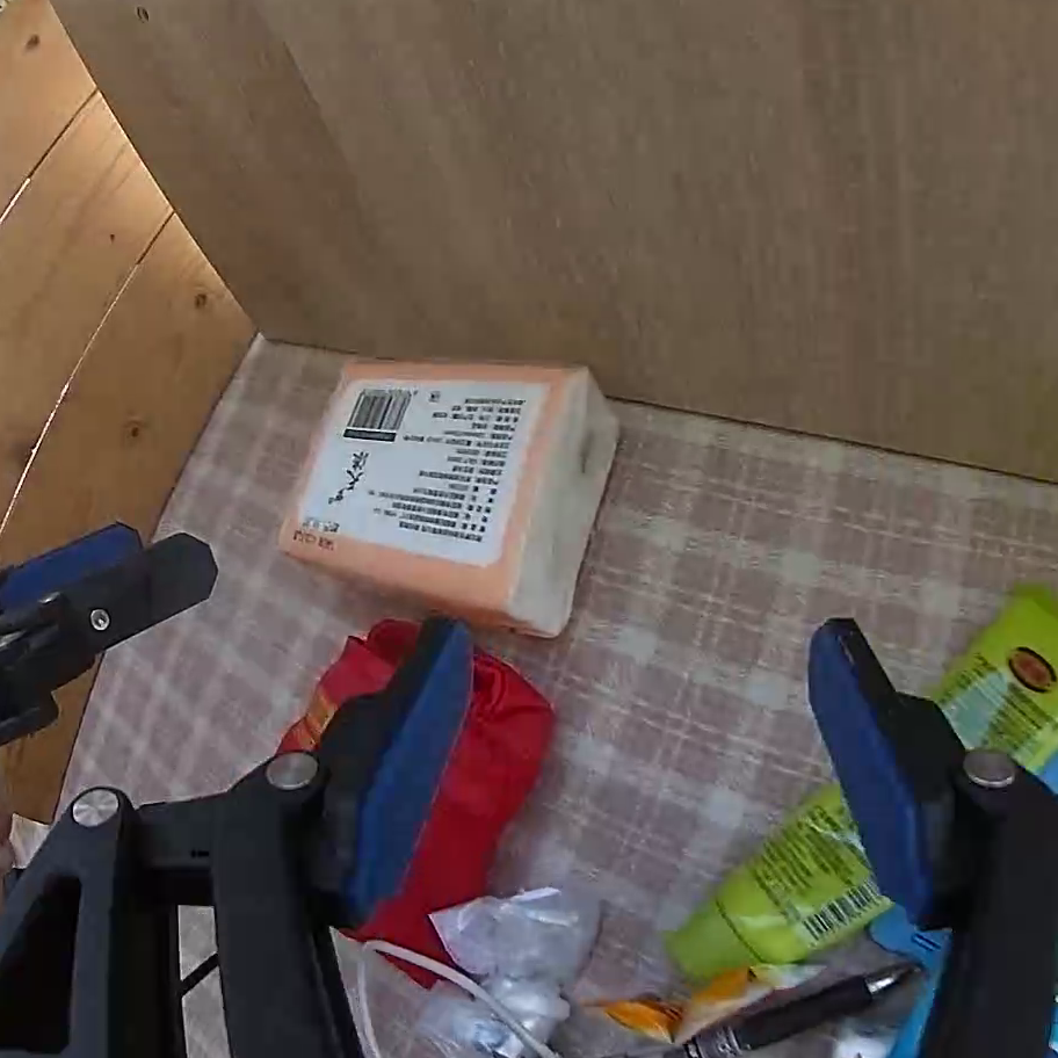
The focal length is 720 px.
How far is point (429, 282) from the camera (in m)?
0.269
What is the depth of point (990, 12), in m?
0.109
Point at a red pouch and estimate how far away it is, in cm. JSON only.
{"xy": [509, 739], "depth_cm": 20.6}
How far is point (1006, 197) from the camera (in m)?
0.141
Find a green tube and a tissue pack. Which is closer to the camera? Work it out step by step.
Green tube: at (801, 885), depth ≈ 16.6 cm
Tissue pack: at (451, 484), depth ≈ 22.8 cm
Comparison: 16.6 < 22.8
Closer: green tube
